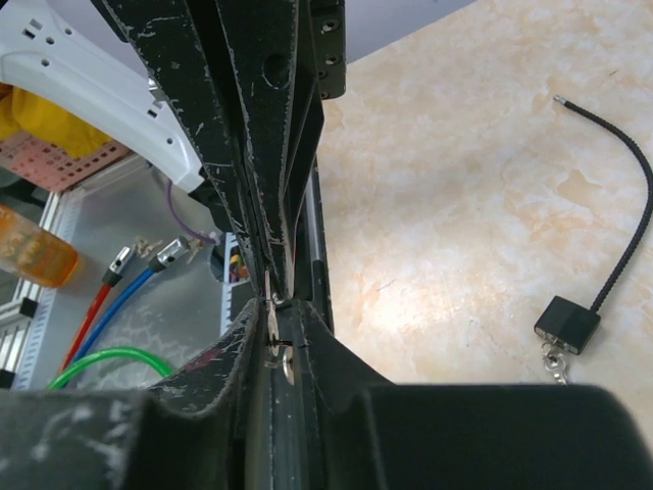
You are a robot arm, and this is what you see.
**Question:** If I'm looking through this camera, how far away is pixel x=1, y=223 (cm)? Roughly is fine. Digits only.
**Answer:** 58

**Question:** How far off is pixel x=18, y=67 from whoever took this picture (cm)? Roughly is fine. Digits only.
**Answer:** 32

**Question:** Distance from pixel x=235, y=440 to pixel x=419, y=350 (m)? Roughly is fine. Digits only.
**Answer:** 0.34

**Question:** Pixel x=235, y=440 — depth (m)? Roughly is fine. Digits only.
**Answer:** 0.07

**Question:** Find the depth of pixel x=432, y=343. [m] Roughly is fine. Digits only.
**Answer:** 0.39

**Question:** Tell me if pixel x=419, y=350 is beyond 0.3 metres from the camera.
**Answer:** yes

